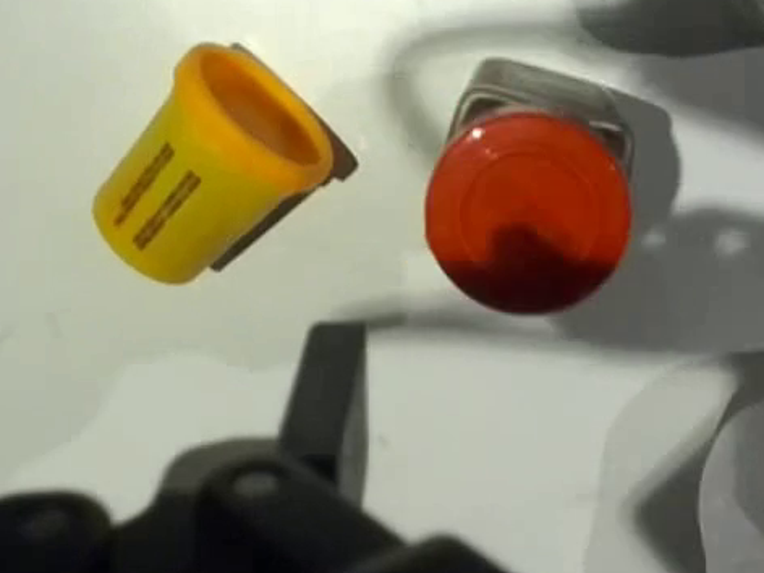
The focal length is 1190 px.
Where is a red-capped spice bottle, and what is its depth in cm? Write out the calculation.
Position in the image: (528, 198)
Edge pixels: (435, 166), (630, 220)
Size in the image = sqrt((630 - 435)**2 + (220 - 166)**2) = 202 px
True size ~ 4.2 cm
Depth = focal length * true size / size in the image = 1190 * 4.2 / 202 = 24.7 cm
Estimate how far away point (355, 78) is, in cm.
35.5
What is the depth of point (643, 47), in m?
0.348
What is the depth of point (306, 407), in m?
0.131
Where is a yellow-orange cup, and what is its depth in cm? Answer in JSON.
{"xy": [233, 149], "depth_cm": 31.0}
